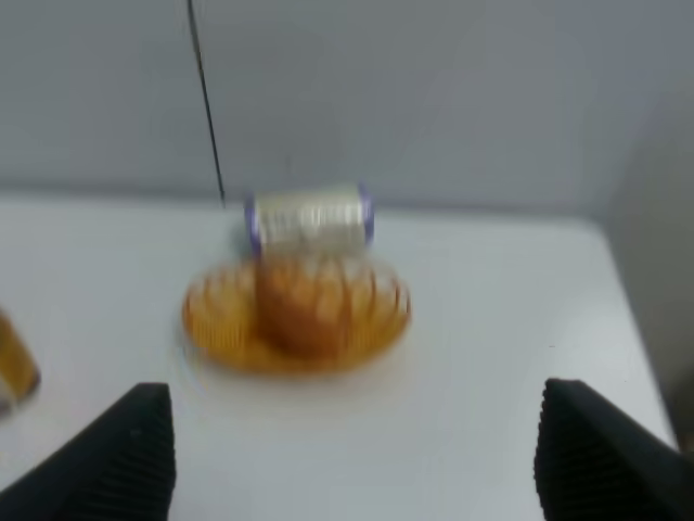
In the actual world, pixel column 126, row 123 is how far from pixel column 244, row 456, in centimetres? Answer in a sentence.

The distance separating pixel column 126, row 123 and pixel column 244, row 456 is roughly 36.0 cm.

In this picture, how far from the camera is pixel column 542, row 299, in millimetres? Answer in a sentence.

Seen from the camera, pixel column 542, row 299 lies at a depth of 582 mm.

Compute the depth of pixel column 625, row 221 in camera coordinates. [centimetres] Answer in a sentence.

The range from the camera to pixel column 625, row 221 is 67.1 cm.

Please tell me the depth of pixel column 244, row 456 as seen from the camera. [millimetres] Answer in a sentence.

Pixel column 244, row 456 appears at a camera distance of 463 mm.

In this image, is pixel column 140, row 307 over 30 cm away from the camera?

Yep

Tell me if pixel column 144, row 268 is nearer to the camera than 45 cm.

Nope

